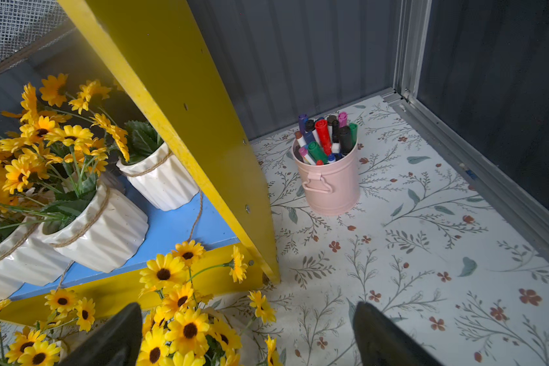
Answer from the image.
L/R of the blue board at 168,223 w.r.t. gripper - Left
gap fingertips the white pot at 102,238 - 23.4 centimetres
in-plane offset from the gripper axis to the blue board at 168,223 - Left: 11.7 centimetres; down: 8.3 centimetres
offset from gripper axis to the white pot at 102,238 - Left: 17.5 centimetres; down: 7.0 centimetres
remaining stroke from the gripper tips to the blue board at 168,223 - 18.7 centimetres
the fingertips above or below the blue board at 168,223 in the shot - Below
